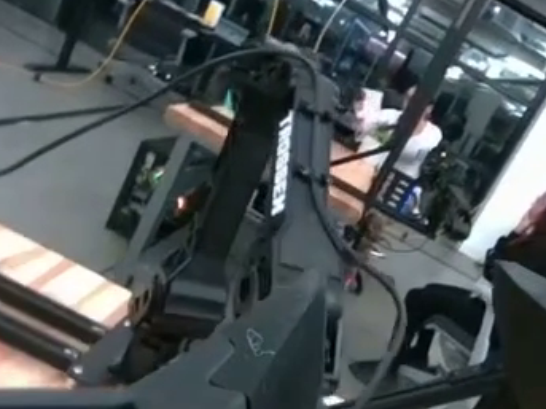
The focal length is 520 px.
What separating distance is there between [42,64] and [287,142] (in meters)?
4.112

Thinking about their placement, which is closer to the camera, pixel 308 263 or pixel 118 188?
pixel 308 263

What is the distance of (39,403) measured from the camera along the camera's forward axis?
38 mm

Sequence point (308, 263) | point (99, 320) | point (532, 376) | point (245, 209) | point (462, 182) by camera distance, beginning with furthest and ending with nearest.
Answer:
1. point (462, 182)
2. point (99, 320)
3. point (245, 209)
4. point (308, 263)
5. point (532, 376)

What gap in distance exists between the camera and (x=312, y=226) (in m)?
0.397

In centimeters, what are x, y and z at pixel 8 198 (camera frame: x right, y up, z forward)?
(-112.9, 3.0, 244.9)

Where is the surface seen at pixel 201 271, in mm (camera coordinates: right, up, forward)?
(-71, -69, 553)

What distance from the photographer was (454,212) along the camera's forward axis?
167.0 cm

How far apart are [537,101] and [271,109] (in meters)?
4.088

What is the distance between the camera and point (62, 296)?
0.714 meters

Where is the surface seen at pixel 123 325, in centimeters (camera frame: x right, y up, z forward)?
(-17.8, -14.7, 66.9)

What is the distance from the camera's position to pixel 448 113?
13.512ft

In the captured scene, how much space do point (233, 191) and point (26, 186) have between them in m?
2.320

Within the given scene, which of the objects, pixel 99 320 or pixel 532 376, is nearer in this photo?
pixel 532 376

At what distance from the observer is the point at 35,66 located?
156.00 inches

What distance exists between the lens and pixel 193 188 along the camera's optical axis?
2212 millimetres

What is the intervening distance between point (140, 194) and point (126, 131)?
1.502 metres

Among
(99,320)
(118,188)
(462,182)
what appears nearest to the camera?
(99,320)

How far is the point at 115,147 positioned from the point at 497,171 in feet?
9.588

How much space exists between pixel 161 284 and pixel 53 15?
15.312ft

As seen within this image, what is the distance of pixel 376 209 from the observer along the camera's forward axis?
6.333 feet

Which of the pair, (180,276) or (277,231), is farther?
(180,276)

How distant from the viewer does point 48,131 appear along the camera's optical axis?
328.9 centimetres
